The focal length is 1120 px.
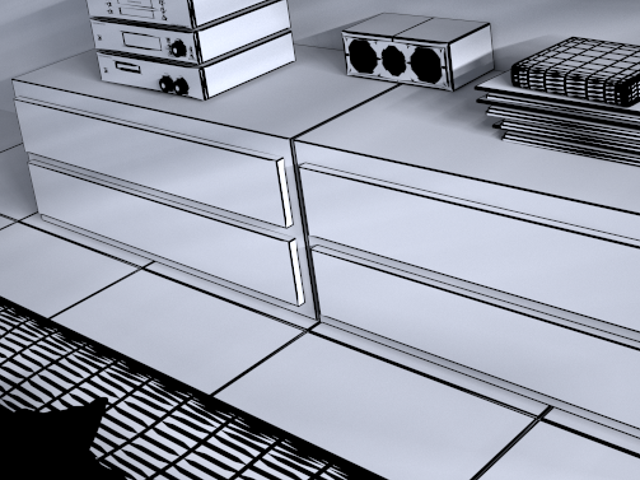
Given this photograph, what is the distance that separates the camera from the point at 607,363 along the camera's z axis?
2073mm

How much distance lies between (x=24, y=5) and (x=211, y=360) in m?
2.04

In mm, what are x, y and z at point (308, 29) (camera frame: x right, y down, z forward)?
(-31, -578, 3065)

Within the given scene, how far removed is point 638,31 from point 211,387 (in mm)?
1182

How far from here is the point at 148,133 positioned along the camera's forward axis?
109 inches

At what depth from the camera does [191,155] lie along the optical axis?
2.68 meters

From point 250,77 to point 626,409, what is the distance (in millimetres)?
1249

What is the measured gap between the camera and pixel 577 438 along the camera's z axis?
2152 millimetres

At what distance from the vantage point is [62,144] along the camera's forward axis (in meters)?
3.07

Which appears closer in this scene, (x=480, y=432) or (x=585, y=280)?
(x=585, y=280)

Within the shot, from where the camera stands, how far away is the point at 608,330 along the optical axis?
207 centimetres

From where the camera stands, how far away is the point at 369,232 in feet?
7.74

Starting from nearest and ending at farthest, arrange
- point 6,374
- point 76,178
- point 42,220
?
point 6,374 → point 76,178 → point 42,220

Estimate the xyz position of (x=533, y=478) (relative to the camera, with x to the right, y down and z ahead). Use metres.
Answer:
(0.37, 0.41, 2.07)

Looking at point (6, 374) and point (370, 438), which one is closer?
point (6, 374)

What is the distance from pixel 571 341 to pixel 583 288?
0.39ft

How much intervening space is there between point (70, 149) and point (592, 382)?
1.58 m

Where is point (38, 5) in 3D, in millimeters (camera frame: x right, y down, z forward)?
(-1021, -840, 3957)

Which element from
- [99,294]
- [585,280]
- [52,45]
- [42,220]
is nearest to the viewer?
[585,280]

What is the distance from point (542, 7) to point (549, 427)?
93 cm

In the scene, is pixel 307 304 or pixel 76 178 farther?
pixel 76 178

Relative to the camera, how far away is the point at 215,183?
2.66 metres

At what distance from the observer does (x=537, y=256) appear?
6.82 feet
